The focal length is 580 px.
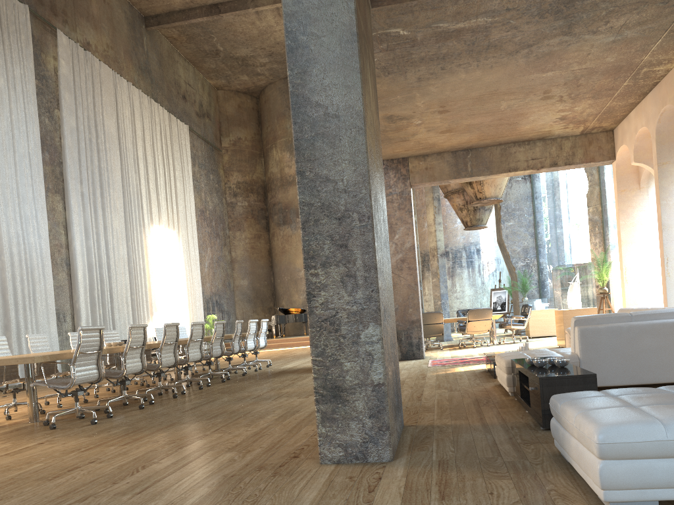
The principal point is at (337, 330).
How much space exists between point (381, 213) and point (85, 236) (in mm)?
12967

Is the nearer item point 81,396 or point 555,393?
point 555,393

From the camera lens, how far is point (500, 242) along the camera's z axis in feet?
57.5

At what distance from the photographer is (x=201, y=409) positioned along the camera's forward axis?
648 cm

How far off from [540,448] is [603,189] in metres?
21.8

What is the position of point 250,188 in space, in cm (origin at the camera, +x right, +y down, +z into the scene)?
(-395, -650, 2640)

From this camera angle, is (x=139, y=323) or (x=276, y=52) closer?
(x=139, y=323)

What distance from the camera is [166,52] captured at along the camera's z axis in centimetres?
2093

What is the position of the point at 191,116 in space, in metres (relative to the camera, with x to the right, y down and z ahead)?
(-5.70, -8.44, 22.73)

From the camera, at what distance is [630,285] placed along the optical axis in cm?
1039

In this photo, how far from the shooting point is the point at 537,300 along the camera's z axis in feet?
86.5

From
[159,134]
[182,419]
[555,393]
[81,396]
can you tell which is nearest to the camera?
[555,393]

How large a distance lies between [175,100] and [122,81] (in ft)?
13.7

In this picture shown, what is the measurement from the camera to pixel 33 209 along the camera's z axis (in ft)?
42.6

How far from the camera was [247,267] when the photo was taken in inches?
1030

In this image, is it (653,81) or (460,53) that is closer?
(460,53)

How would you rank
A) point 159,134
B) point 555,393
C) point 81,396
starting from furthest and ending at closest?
point 159,134
point 81,396
point 555,393

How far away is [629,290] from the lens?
10396 millimetres

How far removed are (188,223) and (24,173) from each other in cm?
861

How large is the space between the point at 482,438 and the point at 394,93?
554 centimetres

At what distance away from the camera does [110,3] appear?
17297 mm

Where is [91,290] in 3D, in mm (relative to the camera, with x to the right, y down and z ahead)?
(-6356, -1027, 14954)

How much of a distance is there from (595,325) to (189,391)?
5.62 metres
